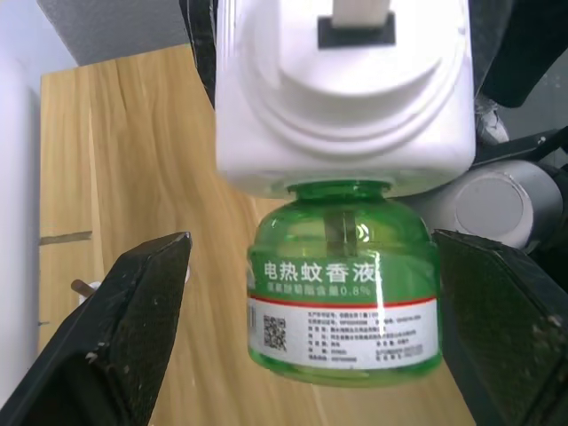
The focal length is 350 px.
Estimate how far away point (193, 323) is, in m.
0.273
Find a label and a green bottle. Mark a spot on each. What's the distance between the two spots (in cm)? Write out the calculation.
Label: pixel (322, 314), depth ≈ 6.9 cm
Green bottle: pixel (343, 283), depth ≈ 6.9 cm
Offset in the image plane ≈ 0.7 cm
Depth offset = 6.9 − 6.9 = 0.0 cm
Straight-line distance = √(offset in the image plane² + depth offset²) = √(0.7² + 0.0²) = 0.7 cm
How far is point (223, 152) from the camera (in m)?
0.071
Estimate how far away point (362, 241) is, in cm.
7.2
